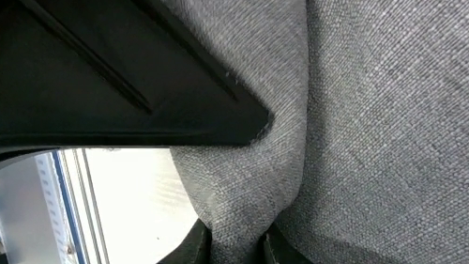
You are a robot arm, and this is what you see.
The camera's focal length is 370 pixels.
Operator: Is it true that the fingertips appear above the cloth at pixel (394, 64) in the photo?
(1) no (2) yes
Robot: 1
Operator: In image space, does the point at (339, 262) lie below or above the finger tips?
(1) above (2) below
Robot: 2
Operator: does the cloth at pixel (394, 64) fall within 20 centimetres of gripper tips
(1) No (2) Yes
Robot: 2
